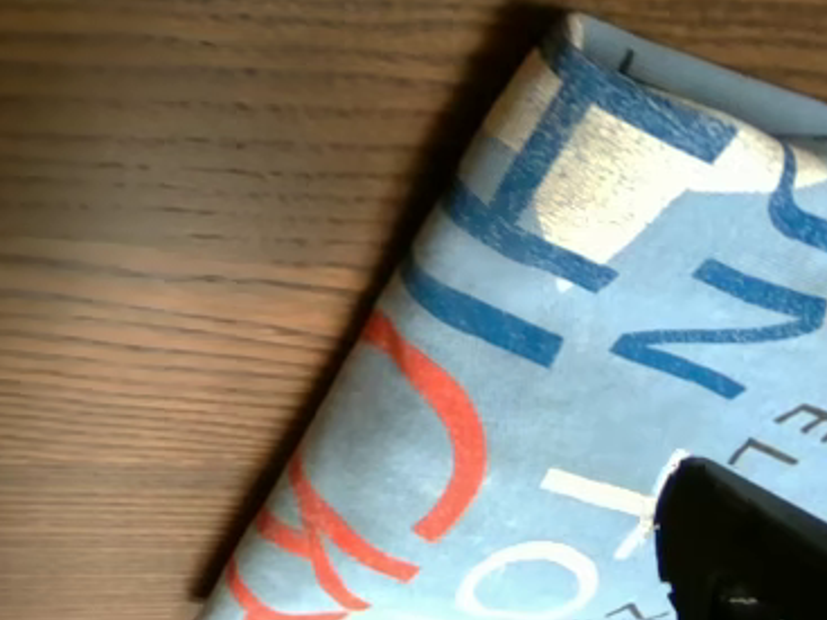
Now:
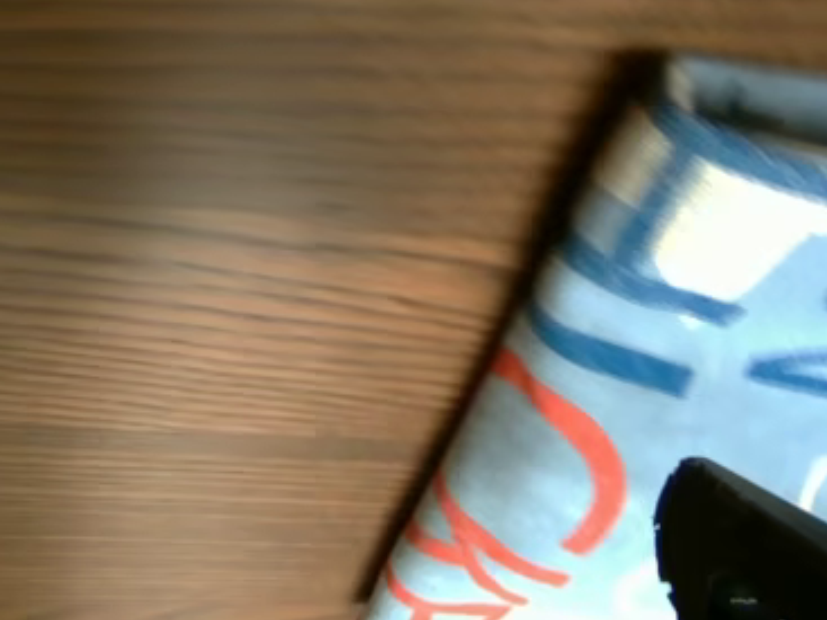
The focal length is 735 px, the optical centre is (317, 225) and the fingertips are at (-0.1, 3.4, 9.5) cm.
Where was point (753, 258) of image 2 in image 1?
[630, 213]
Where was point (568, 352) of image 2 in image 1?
[441, 310]
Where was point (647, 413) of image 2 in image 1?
[514, 383]
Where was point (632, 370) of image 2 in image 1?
[502, 334]
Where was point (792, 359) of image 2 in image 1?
[656, 332]
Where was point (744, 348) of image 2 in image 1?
[611, 316]
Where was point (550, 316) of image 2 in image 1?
[425, 272]
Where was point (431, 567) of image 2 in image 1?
[276, 558]
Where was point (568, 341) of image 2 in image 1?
[442, 297]
